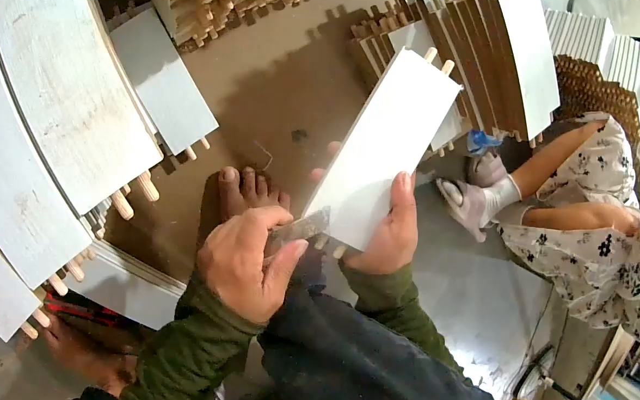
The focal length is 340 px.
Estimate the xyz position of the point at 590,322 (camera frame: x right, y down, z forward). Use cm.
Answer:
(75.9, 33.9, 66.2)

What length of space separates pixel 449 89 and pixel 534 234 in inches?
21.39

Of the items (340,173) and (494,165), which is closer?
(340,173)

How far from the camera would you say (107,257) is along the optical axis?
36.2cm

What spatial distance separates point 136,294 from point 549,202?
881 millimetres

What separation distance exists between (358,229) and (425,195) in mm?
526

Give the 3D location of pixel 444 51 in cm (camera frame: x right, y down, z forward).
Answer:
(16.6, -20.4, 40.0)

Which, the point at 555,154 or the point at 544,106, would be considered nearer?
the point at 544,106

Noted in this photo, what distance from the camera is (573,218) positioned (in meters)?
0.574

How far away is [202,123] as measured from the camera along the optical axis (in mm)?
371

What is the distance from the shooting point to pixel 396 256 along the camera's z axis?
10.67 inches

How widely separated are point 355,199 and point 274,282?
9.7cm

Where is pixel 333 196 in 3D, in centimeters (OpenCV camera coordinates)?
(1.2, -0.3, 28.2)

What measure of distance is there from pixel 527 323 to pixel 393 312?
4.737ft

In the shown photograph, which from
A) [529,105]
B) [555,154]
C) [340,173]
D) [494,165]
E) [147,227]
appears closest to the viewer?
[340,173]

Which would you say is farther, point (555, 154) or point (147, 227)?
point (555, 154)

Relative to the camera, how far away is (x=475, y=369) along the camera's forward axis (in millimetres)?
1181

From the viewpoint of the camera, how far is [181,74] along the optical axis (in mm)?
349

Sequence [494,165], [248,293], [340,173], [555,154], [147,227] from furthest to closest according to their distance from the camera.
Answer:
[494,165] > [555,154] > [147,227] > [340,173] > [248,293]

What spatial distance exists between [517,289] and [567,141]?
77.7 centimetres

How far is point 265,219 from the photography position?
0.250 meters

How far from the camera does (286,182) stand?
18.69 inches

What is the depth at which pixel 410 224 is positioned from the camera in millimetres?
270
